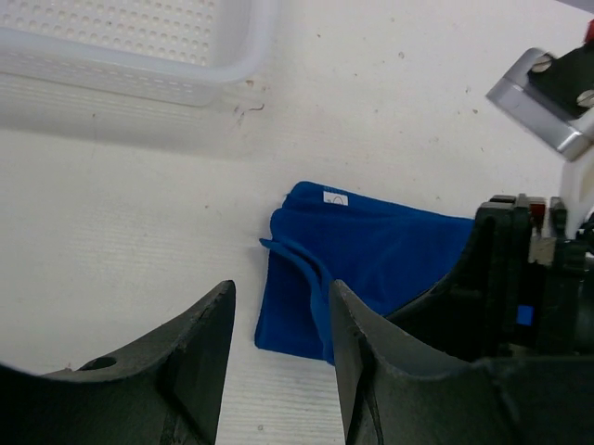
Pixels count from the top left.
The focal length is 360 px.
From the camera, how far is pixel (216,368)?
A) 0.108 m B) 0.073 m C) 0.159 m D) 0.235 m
A
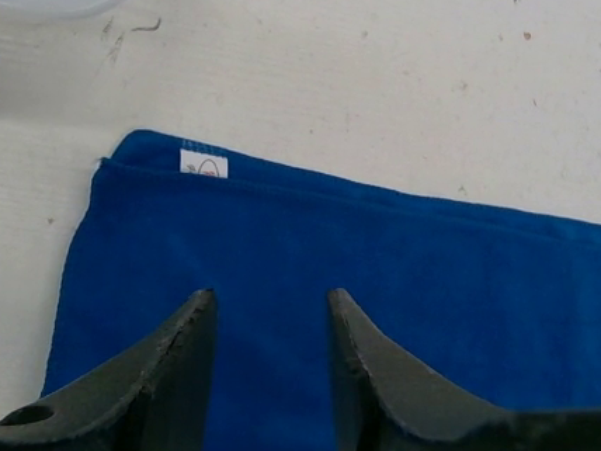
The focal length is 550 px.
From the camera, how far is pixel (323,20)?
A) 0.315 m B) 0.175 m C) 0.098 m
A
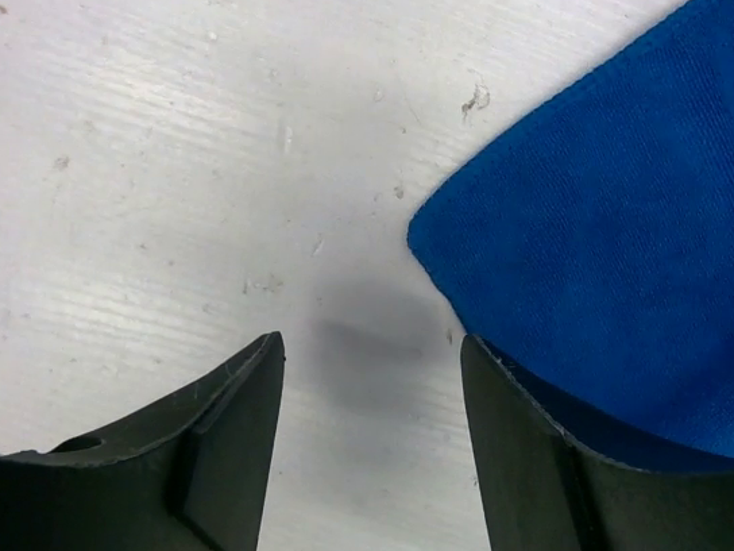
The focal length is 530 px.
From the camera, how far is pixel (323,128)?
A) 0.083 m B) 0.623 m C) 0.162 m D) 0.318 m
C
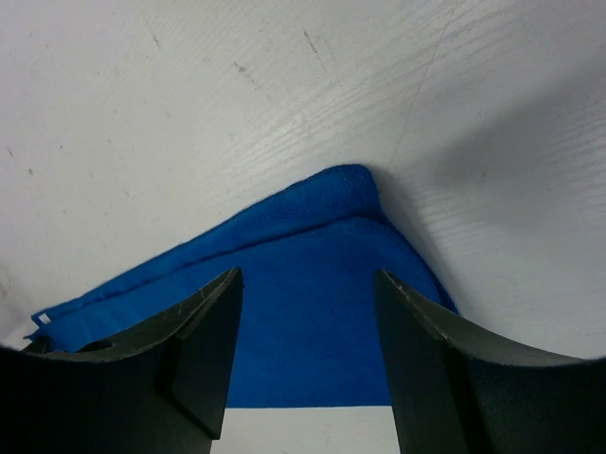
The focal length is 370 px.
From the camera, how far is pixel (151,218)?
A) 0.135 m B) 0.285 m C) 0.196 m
B
